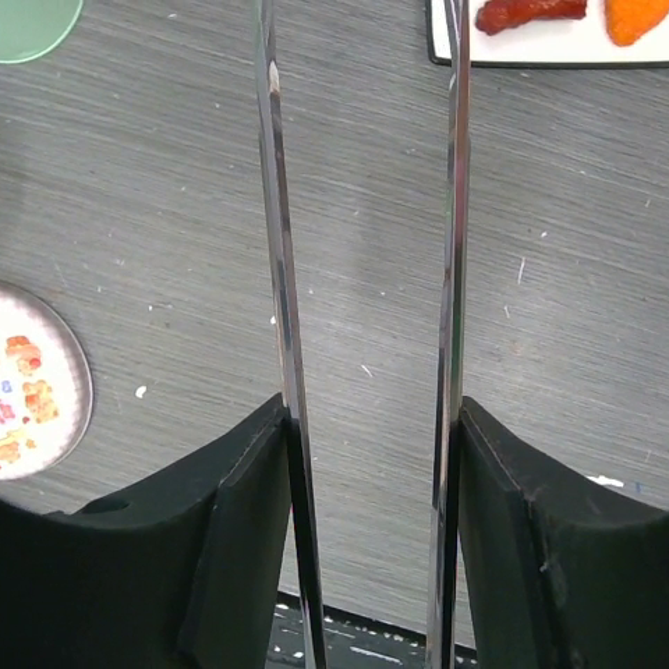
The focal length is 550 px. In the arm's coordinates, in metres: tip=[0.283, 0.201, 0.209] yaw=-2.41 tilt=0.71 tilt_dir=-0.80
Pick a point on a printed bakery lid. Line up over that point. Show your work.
Printed bakery lid: pixel (4, 377)
Spot straight below the gripper: (391, 318)
Offset right in the image ≈ -0.248 m
Offset up in the image ≈ -0.035 m
Image right, in the arm's axes = (cos(yaw), sin(yaw)) = (cos(-2.41), sin(-2.41)) = (-0.744, -0.668)
Image up, in the arm's axes = (-sin(yaw), cos(yaw)) = (0.668, -0.744)
Move = offset right × image right + offset up × image up = -0.248 × (-0.744, -0.668) + (-0.035) × (0.668, -0.744) = (0.161, 0.192) m
New position = tip + move = (0.283, 0.201) + (0.161, 0.192) = (0.444, 0.393) m
Distance to move = √(0.161² + 0.192²) = 0.251 m
Lined up before moving (within 0.02 m)? 0.251 ≥ 0.02, so no
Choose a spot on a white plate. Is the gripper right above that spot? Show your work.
White plate: pixel (612, 49)
Spot straight below the gripper: (391, 318)
Offset right in the image ≈ 0.120 m
Offset up in the image ≈ 0.147 m
Image right, in the arm's axes = (cos(yaw), sin(yaw)) = (cos(-2.41), sin(-2.41)) = (-0.744, -0.668)
Image up, in the arm's axes = (-sin(yaw), cos(yaw)) = (0.668, -0.744)
Move = offset right × image right + offset up × image up = 0.120 × (-0.744, -0.668) + 0.147 × (0.668, -0.744) = (0.009, -0.190) m
New position = tip + move = (0.283, 0.201) + (0.009, -0.190) = (0.292, 0.011) m
Distance to move = √(0.009² + (-0.190)²) = 0.190 m
Lined up (within 0.02 m)? 0.190 ≥ 0.02, so no
